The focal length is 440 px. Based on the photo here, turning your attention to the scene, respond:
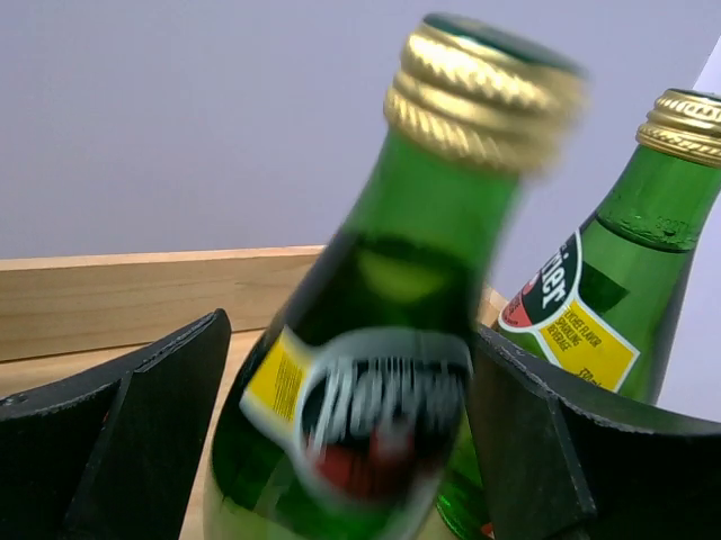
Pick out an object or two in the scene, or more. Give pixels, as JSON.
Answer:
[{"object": "green glass bottle", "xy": [372, 371]}]

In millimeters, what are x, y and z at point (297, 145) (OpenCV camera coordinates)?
(-52, -108, 375)

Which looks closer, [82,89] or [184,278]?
[184,278]

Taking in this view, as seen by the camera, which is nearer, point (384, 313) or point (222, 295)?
point (384, 313)

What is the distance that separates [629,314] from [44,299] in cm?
25.5

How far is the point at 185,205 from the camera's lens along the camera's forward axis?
0.363 m

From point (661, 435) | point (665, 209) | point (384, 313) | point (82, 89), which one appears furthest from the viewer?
point (82, 89)

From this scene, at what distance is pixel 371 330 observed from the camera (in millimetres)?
103

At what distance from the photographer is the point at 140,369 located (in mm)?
94

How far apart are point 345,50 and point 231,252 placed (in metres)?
0.196

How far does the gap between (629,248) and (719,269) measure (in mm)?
507

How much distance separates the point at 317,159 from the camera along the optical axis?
38.8cm

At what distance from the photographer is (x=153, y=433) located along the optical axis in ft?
0.320

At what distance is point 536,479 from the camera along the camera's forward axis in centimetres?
8.2

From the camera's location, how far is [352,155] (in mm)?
399

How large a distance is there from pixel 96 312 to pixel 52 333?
0.075ft

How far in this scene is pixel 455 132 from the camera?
9.2 centimetres

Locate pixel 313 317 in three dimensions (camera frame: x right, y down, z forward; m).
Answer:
(-0.011, 0.011, 0.108)
